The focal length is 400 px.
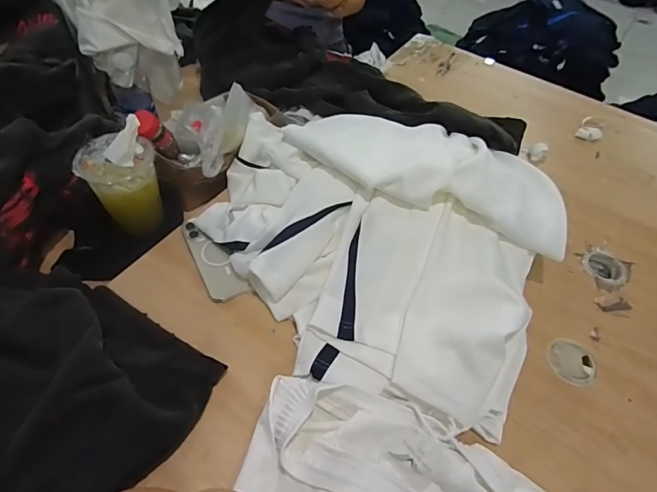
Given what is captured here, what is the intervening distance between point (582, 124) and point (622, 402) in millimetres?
600

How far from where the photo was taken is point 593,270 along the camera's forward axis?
0.675m

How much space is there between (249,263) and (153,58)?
53.3 centimetres

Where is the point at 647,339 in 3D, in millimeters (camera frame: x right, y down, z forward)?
(458, 134, 602)

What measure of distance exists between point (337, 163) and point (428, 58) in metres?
0.595

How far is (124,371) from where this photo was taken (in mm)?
474

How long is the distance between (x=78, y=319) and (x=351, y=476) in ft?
1.238

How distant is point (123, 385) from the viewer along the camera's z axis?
18.30 inches

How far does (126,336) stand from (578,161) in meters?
0.883

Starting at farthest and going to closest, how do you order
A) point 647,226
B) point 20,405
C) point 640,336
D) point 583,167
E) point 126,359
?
point 583,167 > point 647,226 > point 640,336 > point 126,359 > point 20,405

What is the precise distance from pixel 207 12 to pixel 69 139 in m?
0.394

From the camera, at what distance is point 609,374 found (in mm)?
565

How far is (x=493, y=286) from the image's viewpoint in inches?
20.92

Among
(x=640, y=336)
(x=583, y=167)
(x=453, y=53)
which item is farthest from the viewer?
(x=453, y=53)

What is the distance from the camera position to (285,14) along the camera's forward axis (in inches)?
41.66

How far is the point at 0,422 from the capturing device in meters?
0.403

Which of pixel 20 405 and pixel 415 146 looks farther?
pixel 415 146

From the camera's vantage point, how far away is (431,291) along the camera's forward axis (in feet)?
1.763

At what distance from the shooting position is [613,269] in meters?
0.678

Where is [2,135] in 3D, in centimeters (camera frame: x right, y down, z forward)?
(-50.4, -17.0, 59.8)

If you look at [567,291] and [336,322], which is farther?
[567,291]

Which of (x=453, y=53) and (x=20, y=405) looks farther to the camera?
(x=453, y=53)

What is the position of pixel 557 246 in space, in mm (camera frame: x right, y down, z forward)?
(324, 1, 586)
